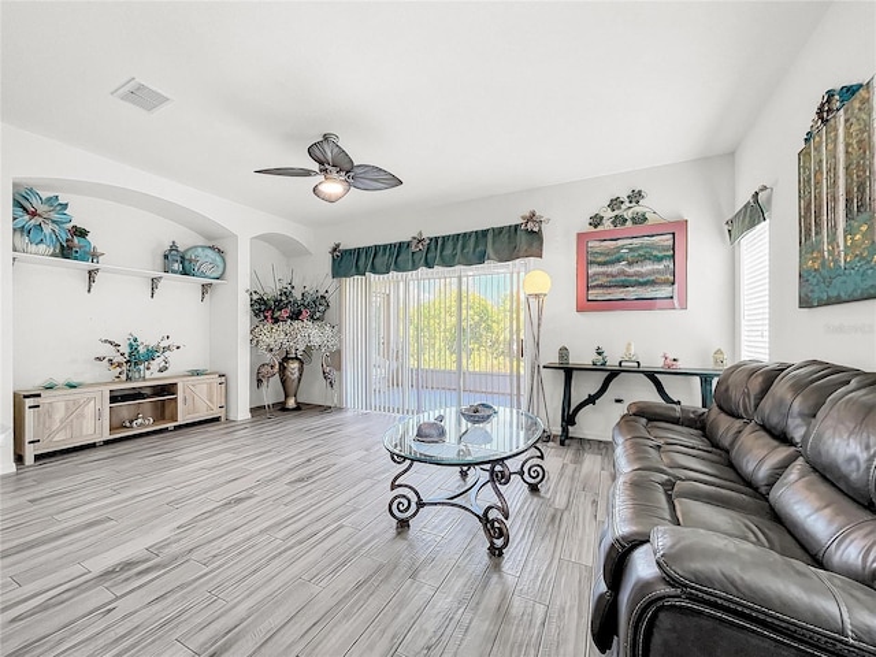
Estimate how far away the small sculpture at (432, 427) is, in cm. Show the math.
Endpoints: (416, 430), (446, 430)
True size ~ 18.7 cm
Size in the image = 446 - 416 = 30 px
Focal length ~ 380 px
Depth = focal length * true size / size in the image = 380 * 18.7 / 30 = 236.9 cm
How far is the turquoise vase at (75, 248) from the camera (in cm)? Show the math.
Endpoints: (61, 249), (93, 249)
True size ~ 30.5 cm
Size in the image = 93 - 61 = 32 px
Depth = focal length * true size / size in the image = 380 * 30.5 / 32 = 362.2 cm
